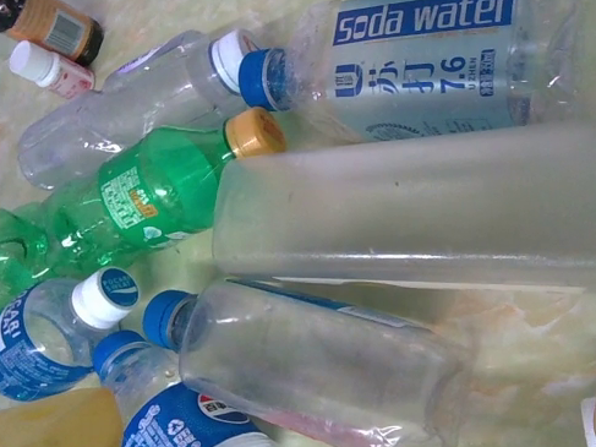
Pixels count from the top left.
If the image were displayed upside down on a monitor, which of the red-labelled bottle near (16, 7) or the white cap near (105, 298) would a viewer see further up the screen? the white cap
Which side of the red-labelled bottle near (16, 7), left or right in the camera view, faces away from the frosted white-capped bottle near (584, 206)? left
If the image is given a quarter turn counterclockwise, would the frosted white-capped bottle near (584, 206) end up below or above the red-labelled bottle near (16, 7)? above
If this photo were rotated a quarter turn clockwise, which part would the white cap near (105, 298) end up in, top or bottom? top
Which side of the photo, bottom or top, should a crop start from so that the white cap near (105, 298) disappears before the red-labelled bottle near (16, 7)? bottom
